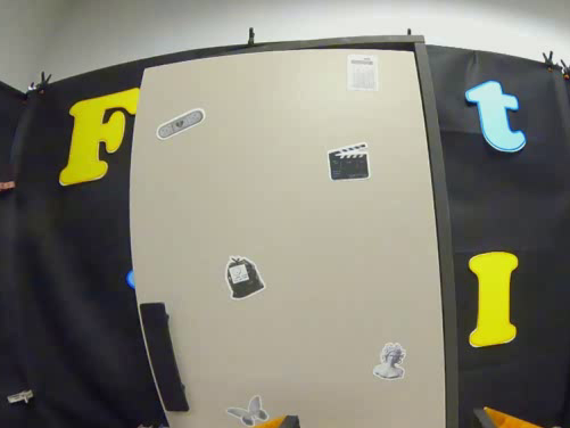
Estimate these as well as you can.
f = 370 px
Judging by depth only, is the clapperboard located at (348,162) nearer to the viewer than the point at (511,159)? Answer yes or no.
Yes
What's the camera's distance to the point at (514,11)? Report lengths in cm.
106.8 cm
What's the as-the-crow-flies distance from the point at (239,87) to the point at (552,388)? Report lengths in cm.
120.7 cm
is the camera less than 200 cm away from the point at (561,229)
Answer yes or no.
Yes
